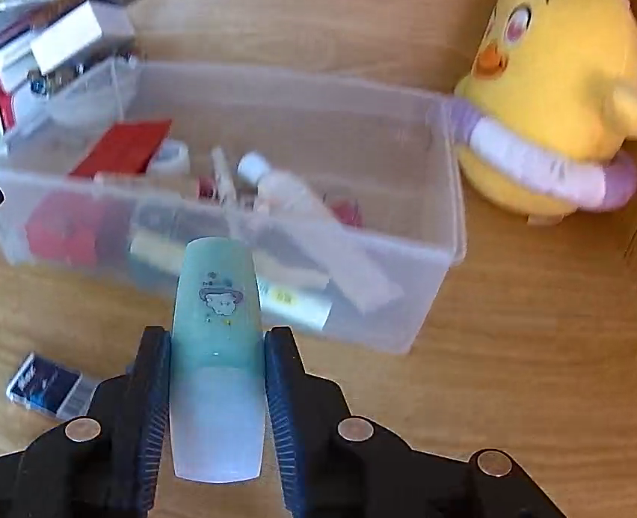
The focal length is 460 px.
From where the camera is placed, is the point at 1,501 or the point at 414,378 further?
the point at 414,378

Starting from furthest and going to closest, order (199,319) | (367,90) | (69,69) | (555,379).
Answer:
(69,69) → (367,90) → (555,379) → (199,319)

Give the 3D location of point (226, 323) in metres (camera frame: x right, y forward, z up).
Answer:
(-0.023, 0.116, -0.016)

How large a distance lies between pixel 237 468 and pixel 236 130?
0.880 feet

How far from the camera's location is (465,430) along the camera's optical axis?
0.200m

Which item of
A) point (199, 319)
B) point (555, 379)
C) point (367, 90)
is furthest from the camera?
point (367, 90)

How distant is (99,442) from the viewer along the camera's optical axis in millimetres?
70

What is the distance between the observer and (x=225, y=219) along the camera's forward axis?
0.617 feet

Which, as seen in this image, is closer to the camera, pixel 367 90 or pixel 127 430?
pixel 127 430

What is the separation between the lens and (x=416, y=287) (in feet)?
0.641

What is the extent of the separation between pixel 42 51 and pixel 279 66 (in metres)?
0.213

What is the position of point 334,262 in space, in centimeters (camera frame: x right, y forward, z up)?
(0.7, 19.4, -0.1)

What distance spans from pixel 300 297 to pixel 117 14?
31.3cm

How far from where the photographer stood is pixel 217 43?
381 mm

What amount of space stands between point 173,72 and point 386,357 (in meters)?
0.244

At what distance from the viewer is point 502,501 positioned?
6.5cm

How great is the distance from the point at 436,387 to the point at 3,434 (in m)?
0.209

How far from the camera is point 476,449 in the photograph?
0.193 meters

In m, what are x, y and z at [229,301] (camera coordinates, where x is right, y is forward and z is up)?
(-0.024, 0.122, -0.011)

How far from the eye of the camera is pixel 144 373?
0.091 meters

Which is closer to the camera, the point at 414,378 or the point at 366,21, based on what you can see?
the point at 414,378

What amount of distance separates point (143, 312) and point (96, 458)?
0.175 m

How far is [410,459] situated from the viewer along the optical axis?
7.5 cm
